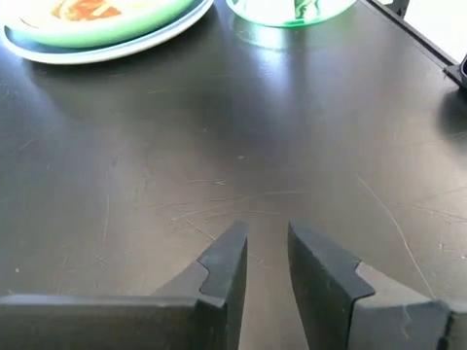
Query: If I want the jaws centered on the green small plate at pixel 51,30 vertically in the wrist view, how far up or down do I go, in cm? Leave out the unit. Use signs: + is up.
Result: 8.9
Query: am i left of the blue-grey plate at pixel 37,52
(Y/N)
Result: N
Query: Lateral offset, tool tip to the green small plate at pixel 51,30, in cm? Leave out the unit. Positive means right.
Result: -20.0
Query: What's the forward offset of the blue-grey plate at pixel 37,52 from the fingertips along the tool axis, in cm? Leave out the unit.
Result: 26.2
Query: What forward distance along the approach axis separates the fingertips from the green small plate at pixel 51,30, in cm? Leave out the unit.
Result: 25.3
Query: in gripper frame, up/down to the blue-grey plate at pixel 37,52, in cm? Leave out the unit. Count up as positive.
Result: 6.8
